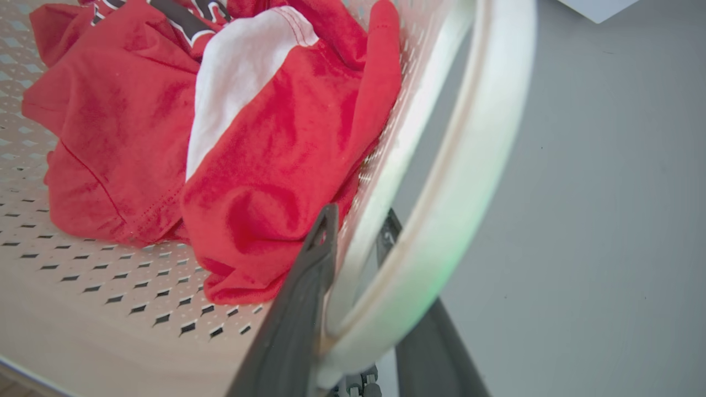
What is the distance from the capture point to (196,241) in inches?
5.46

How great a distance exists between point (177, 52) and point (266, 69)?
0.06 m

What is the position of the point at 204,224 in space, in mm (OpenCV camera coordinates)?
(-75, 15, 139)

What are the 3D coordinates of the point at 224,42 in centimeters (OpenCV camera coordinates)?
(-7.3, -8.9, 15.6)

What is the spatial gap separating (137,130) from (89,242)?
7.4cm

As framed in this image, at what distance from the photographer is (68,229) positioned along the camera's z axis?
0.506ft

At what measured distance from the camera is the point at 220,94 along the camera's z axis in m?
0.16

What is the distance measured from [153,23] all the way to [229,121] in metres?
0.09

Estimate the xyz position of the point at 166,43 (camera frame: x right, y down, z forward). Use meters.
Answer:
(-0.115, -0.095, 0.166)

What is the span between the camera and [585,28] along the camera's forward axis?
43.4 centimetres

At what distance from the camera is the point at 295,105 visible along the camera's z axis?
0.552ft

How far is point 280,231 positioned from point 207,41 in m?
0.13

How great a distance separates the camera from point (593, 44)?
1.439 ft

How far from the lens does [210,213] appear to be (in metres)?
0.14

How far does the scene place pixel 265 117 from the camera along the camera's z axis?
15.9 centimetres

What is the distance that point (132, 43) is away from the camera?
0.541ft

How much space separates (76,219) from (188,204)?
8.1 centimetres
